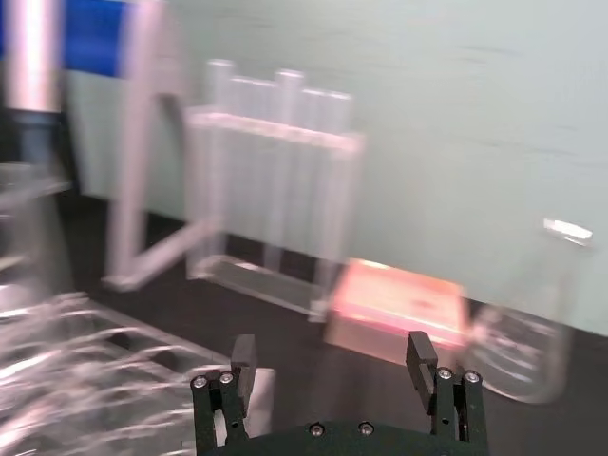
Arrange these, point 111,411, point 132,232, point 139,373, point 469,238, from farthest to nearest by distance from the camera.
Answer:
point 469,238 → point 132,232 → point 139,373 → point 111,411

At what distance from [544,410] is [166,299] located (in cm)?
37.4

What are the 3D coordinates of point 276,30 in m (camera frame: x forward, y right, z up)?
(0.687, -0.049, 0.365)

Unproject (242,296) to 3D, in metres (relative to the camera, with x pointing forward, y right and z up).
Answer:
(0.411, -0.067, -0.075)

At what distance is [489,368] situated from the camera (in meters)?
0.333

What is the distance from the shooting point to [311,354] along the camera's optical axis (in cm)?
34.7

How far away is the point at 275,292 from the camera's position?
41.8 centimetres

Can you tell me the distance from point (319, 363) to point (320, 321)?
2.14 inches

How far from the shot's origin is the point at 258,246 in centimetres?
50.8

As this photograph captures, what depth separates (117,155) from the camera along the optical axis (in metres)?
0.933

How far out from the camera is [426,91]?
25.36 inches

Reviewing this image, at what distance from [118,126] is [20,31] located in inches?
22.88

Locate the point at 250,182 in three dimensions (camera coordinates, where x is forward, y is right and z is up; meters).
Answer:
(0.843, -0.120, 0.103)

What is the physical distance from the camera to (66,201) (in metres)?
0.567

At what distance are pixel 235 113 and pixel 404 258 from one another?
549 millimetres

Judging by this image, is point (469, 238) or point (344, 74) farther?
point (469, 238)

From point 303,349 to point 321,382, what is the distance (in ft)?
0.129

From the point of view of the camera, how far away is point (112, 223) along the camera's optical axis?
530mm

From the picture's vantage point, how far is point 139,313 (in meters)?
0.376

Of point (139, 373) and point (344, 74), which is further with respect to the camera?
point (344, 74)

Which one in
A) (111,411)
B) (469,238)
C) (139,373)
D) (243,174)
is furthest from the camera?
(243,174)

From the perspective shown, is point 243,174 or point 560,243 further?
point 243,174

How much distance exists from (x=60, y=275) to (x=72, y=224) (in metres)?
0.123
